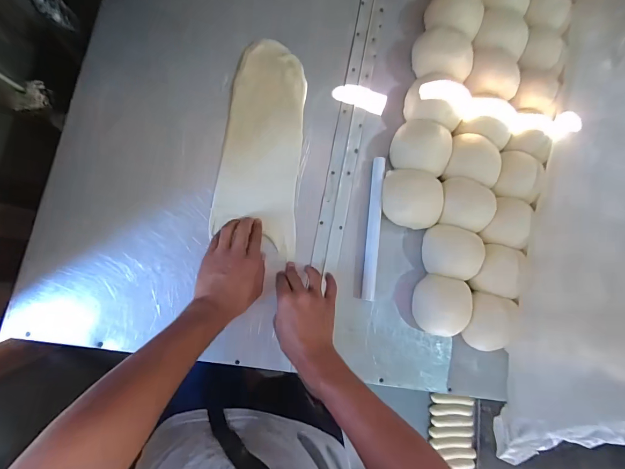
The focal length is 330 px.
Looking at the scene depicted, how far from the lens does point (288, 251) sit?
55.3 cm

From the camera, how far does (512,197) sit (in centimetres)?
62.4

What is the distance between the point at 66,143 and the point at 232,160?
23.4cm

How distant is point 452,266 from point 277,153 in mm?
372

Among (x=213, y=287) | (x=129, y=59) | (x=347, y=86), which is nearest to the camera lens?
(x=213, y=287)

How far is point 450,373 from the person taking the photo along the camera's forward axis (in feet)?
2.008

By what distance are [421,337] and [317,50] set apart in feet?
1.809

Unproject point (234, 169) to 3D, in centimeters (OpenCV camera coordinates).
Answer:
(-12.8, -10.7, 54.3)

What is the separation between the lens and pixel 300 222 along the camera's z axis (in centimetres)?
56.3

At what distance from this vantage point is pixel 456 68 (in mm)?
609

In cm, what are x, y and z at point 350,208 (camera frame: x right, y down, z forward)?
(6.7, -4.6, 58.7)

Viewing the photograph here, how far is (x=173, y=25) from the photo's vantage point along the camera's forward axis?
0.549 meters

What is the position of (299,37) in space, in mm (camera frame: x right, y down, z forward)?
(-23, -353, 593)

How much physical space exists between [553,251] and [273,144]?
0.519m

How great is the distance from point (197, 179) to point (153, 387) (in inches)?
12.27

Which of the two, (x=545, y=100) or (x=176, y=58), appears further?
(x=545, y=100)

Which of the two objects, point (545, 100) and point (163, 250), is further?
point (545, 100)

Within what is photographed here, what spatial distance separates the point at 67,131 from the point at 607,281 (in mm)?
925

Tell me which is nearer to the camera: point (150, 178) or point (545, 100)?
point (150, 178)

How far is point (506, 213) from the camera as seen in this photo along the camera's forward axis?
62.4 centimetres

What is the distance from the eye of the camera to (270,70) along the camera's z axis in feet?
1.842

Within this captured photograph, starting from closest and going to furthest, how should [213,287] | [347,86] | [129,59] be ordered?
[213,287]
[129,59]
[347,86]

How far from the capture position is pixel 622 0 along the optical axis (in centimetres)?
64.6
